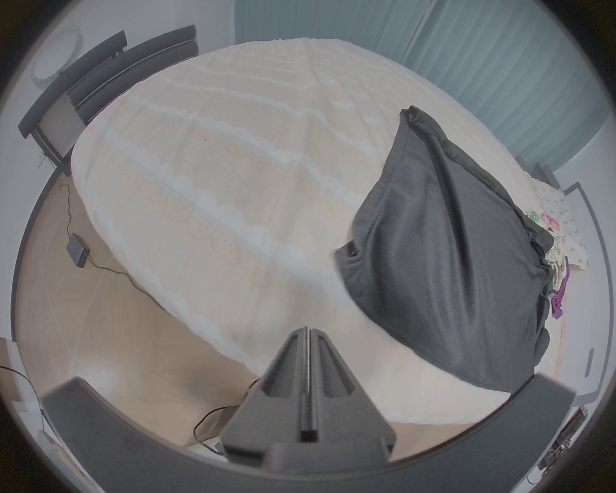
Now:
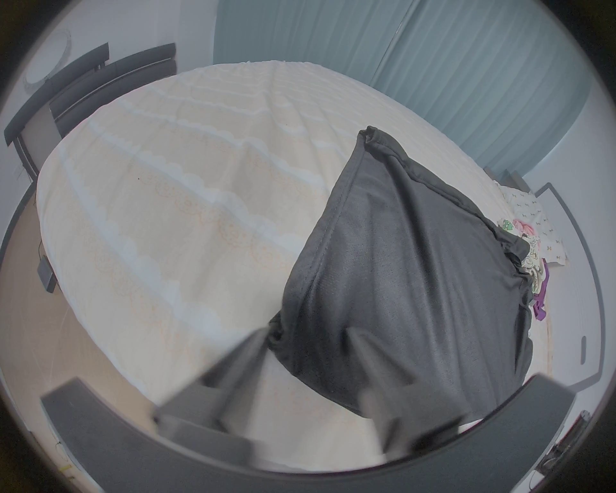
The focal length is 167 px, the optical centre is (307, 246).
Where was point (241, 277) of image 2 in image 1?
[320, 224]
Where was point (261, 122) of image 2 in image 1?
[313, 96]
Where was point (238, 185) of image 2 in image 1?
[307, 149]
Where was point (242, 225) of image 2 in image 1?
[316, 183]
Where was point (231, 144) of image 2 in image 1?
[291, 114]
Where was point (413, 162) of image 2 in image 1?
[451, 143]
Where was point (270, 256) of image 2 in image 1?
[342, 209]
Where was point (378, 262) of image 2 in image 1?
[425, 224]
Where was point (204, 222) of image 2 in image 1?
[282, 178]
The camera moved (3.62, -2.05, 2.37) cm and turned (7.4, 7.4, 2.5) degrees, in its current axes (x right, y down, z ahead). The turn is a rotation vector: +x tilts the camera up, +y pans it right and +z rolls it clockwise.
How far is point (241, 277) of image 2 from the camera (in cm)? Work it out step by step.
In image 1: (320, 224)
Lens distortion: small
Without the rotation = (320, 224) rotated by (-7.4, -7.4, -2.5) degrees = (298, 246)
Parallax in x = 298 - 241 = 57 px
Pixels from centre = 298 - 307 = -9 px
Depth = (focal length × move right - pixels from centre × move ahead) / parallax = (167 × 3.62 - (-9) × 2.37) / 57 = (604.54 - (-21.33)) / 57 = 625.87 / 57 = 11.0 cm
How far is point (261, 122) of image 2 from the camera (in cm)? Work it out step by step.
In image 1: (313, 96)
Lens distortion: too large to triangulate
Depth ≈ 18.6 cm
